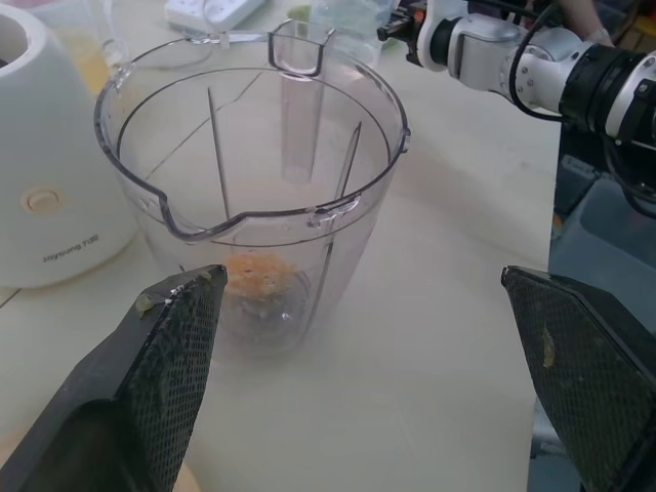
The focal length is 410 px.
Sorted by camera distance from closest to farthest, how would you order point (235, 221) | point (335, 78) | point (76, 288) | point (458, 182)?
point (235, 221)
point (335, 78)
point (76, 288)
point (458, 182)

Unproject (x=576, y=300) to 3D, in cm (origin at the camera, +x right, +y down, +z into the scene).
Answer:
(4.4, 0.9, 7.1)

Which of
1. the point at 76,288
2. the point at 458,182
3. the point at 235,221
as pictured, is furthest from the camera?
the point at 458,182

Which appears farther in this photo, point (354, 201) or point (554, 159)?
point (554, 159)

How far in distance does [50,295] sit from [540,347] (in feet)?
1.087

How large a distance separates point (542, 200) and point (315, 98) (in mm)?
317

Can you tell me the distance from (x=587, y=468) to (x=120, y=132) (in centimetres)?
18.6

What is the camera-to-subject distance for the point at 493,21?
360mm

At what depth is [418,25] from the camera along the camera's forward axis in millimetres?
398

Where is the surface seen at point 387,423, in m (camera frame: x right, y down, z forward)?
(0.041, 0.118, 0.271)

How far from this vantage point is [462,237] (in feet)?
1.263

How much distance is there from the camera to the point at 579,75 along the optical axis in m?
0.305

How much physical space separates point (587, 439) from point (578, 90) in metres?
0.320

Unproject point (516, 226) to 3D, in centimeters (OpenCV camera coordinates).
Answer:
(18.9, -2.3, 40.5)

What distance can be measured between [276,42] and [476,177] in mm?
299

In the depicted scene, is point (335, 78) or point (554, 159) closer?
point (335, 78)

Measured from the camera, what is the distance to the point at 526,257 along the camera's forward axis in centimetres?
38.0

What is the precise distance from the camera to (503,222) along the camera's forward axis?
40.4 cm

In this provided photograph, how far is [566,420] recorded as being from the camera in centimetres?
7.4

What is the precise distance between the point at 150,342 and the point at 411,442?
0.812 feet

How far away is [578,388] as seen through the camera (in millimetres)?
70

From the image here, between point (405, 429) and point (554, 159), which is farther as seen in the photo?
point (554, 159)

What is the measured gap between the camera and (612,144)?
30.5 centimetres
